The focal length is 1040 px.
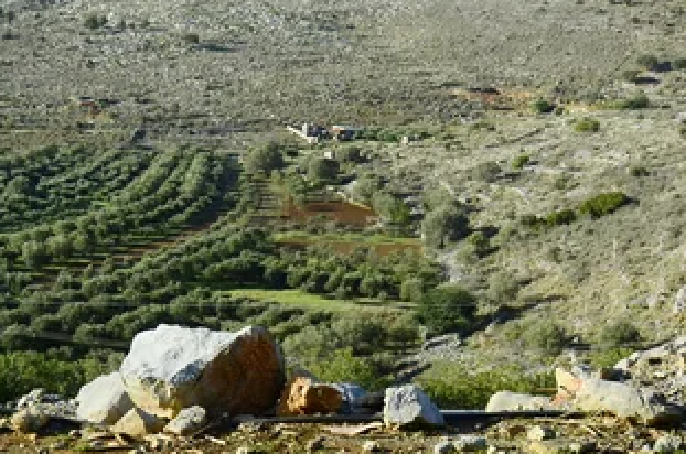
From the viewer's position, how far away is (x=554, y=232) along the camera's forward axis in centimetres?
3147

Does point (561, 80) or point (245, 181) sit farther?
point (561, 80)

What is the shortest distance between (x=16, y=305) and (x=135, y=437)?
17.3 metres

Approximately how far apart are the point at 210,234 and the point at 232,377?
23967mm

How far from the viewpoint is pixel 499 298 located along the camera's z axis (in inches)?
1053

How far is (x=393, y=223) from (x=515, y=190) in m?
4.41

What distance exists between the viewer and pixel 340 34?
6784 centimetres

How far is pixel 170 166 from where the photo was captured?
43.7 m

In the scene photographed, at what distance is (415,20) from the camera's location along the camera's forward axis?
69.1 meters

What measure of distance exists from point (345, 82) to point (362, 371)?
142ft

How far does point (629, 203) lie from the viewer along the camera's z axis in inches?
1285

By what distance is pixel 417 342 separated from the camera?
2445 centimetres

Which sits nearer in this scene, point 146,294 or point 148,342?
point 148,342

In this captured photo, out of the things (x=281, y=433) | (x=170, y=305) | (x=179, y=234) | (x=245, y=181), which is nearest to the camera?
(x=281, y=433)

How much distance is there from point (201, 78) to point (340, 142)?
1437 centimetres

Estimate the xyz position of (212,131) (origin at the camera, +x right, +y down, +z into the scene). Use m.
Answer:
(-6.32, -4.64, 50.34)

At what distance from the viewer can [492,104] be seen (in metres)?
52.6

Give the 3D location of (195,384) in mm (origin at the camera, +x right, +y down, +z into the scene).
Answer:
(-1294, 1380, 9033)

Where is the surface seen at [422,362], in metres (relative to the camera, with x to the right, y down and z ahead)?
(1.72, 2.96, 22.75)

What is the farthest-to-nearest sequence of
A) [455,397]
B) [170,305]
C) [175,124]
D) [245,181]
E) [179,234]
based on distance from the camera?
[175,124], [245,181], [179,234], [170,305], [455,397]

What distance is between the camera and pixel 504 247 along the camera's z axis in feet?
103

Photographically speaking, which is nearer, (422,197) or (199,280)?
(199,280)

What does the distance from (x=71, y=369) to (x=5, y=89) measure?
4407 centimetres
